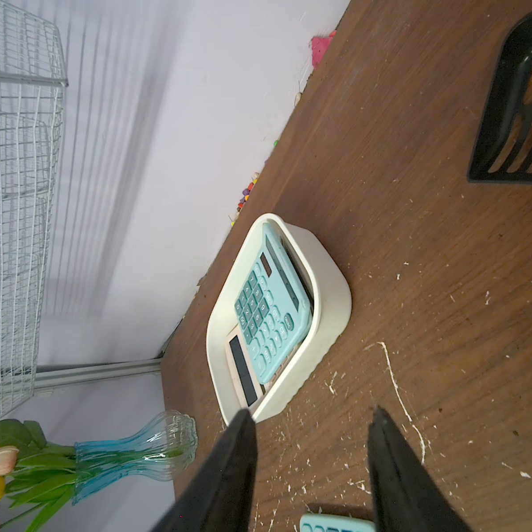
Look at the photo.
How far back from the lens is the teal calculator seen at [272, 305]? Reply in plain English.

The camera sees the teal calculator seen at [272, 305] at a depth of 34 cm.

How far back from the lens is the white storage box seen at [328, 287]? Reply in plain English.

The camera sees the white storage box seen at [328, 287] at a depth of 29 cm.

gripper has to go left to reach the teal calculator seen at [272, 305]?

yes

